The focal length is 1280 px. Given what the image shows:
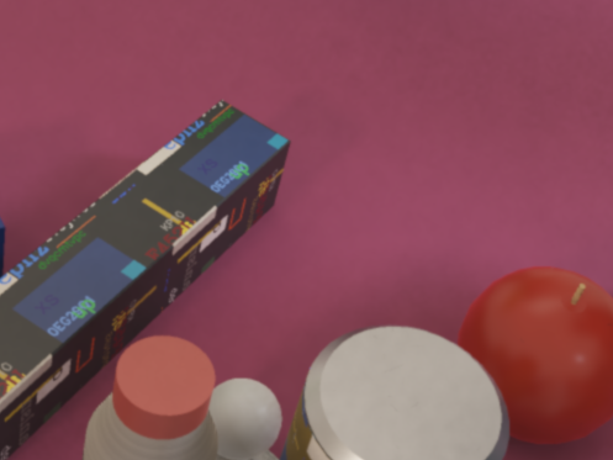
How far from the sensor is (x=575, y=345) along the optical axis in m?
0.502

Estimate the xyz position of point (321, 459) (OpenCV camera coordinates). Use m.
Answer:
(0.004, 0.069, 0.384)

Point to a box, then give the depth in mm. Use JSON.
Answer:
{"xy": [82, 296], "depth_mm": 498}

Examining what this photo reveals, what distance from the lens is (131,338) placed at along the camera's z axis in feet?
1.773

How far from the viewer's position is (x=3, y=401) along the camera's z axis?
46.0cm

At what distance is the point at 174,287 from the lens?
1.816ft

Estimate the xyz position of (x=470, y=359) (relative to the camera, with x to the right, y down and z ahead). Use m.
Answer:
(0.053, 0.042, 0.411)

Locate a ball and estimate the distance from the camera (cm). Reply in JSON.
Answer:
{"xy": [244, 418], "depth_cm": 49.1}

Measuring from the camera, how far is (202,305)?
1.851ft

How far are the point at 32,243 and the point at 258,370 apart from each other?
0.115 meters

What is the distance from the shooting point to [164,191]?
1.786 ft

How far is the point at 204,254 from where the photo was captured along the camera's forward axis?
56.4 centimetres

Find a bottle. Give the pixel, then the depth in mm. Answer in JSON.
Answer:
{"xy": [151, 440], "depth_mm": 395}

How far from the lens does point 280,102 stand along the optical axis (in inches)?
26.26
